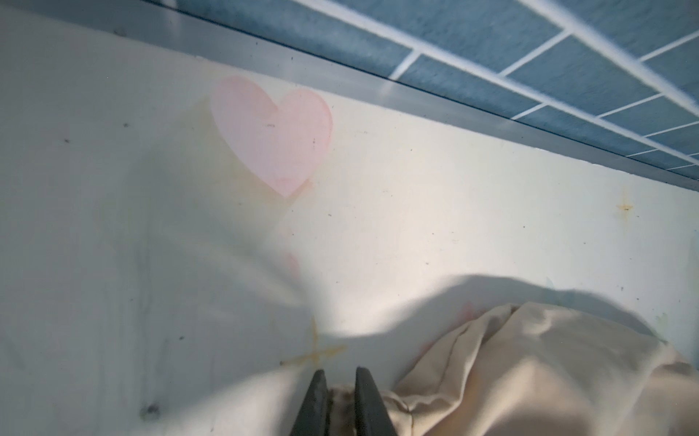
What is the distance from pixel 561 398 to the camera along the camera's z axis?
0.373 feet

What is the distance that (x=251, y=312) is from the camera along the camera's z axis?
97mm

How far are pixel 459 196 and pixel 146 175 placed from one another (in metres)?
0.163

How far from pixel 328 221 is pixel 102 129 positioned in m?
0.089

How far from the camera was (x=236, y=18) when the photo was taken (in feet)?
0.393

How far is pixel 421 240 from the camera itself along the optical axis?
0.143 meters

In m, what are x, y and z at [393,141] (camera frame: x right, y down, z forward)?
(0.025, -0.040, 0.144)

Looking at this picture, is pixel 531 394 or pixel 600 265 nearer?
pixel 531 394

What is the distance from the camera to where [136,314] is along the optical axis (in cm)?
8.1

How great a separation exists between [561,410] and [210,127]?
19.7 cm

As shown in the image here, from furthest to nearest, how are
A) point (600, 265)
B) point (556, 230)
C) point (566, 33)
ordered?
point (600, 265)
point (556, 230)
point (566, 33)

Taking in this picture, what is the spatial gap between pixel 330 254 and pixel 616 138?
315 mm

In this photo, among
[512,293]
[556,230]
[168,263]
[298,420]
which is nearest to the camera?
[298,420]

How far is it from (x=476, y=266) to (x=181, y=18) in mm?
197

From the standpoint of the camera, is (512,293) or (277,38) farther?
(512,293)

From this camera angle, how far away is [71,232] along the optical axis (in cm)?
7.7

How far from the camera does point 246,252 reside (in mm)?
100

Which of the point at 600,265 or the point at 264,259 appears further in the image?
the point at 600,265

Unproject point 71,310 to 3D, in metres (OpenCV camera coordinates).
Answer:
(-0.090, 0.028, 0.074)

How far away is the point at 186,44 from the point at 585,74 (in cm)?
22.9

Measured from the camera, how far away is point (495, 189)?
179 mm

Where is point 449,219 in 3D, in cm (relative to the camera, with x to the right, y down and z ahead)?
(6.2, 0.2, 15.5)

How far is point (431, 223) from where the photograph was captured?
14.8 cm
